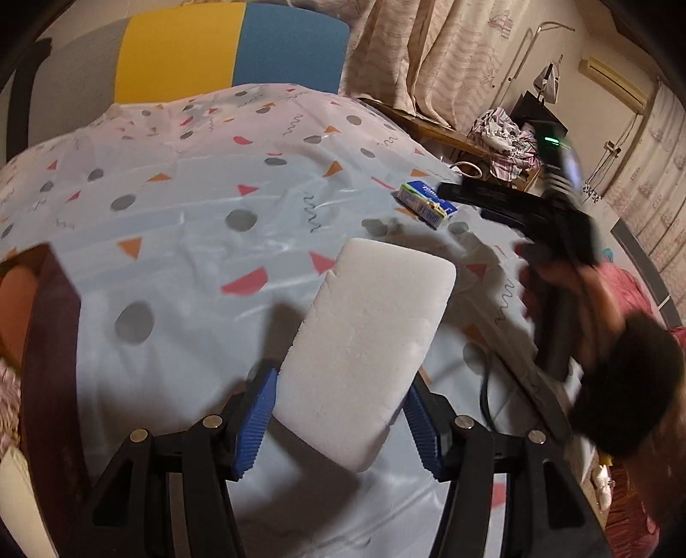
measured depth of the surface at [224, 234]: 8.1 inches
closest to lens, the white block at [369, 348] or the tablecloth at [172, 241]: The white block
direct distance the tablecloth at [172, 241]–the white block at [369, 348]: 7.2 inches
farther of the surface at [220, 290] and the surface at [282, 107]: The surface at [282, 107]
depth margin the surface at [314, 165] over the surface at [240, 305]: 6.3 inches
the surface at [301, 409] depth: 4.0 inches
